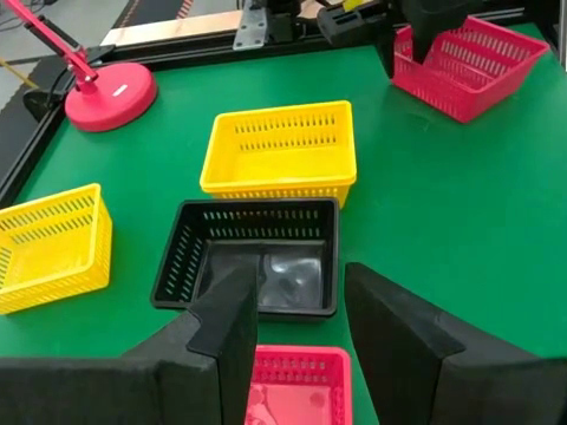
Estimate the camera's range to pixel (271, 135). In inches, please.
Answer:
17.7 inches or so.
For this image, determine the depth of pixel (169, 78). In inches, please.
Answer:
I'd say 24.8 inches.
Range to pixel (326, 332) (inches)?
Answer:
That's 13.2 inches.
What's the depth of pixel (385, 337) in this frame (inches)?
Answer:
3.1 inches.
Camera distance of pixel (463, 170) (inches)?
Answer:
Looks like 16.5 inches.
how far pixel (306, 259) from pixel (169, 78)
In inches, please.
Answer:
I'd say 16.8 inches.
